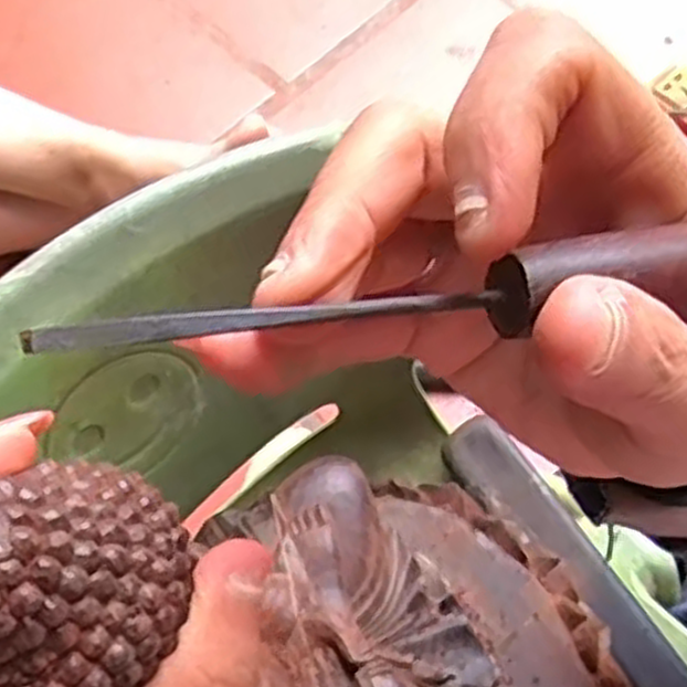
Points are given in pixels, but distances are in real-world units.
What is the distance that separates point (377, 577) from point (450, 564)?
0.145 feet

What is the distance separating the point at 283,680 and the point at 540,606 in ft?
0.409

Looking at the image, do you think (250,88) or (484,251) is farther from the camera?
(250,88)

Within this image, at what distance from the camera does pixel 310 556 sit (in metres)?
0.352

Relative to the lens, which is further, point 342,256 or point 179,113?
point 179,113

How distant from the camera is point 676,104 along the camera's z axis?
866 mm

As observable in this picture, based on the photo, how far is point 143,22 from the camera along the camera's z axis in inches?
41.21

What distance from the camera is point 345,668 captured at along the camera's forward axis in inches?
12.35

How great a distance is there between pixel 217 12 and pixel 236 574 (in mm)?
953

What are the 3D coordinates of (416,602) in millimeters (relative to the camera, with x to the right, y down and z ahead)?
(32, 111, 369)

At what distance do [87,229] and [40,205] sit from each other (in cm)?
53.1

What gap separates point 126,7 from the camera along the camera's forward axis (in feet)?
3.470

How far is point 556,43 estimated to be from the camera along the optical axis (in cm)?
14.1

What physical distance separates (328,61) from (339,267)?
88.3 cm

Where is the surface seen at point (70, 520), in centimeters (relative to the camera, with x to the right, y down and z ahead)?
(-4.6, 3.1, 15.6)

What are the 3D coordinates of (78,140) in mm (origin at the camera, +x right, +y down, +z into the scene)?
(-216, -165, 787)

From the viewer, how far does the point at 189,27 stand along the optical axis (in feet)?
3.380

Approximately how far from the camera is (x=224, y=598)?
0.168 meters

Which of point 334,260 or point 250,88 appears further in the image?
point 250,88

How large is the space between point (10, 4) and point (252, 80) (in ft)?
1.000

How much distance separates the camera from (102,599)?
15.5 centimetres
